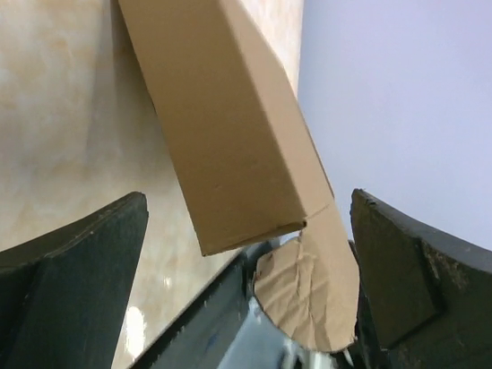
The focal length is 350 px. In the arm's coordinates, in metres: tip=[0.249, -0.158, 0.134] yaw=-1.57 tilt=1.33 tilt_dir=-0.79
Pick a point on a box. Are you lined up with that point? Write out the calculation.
Box: at (222, 109)
Going straight down, the gripper lands at: (39, 181)
Error right in the picture ≈ 0.045 m
Error up in the picture ≈ 0.038 m
Picture right, in the arm's axes = (cos(yaw), sin(yaw)) = (cos(-1.57), sin(-1.57)) = (0.001, -1.000)
Picture up, in the arm's axes = (-sin(yaw), cos(yaw)) = (1.000, 0.001)
Move = error right · picture right + error up · picture up = 0.045 · (0.001, -1.000) + 0.038 · (1.000, 0.001) = (0.038, -0.045) m
Target = tip + move = (0.249, -0.158) + (0.038, -0.045) = (0.287, -0.203) m
Length of the move = √(0.038² + (-0.045)²) = 0.059 m
Lined up (within 0.02 m)? 0.059 ≥ 0.02, so no
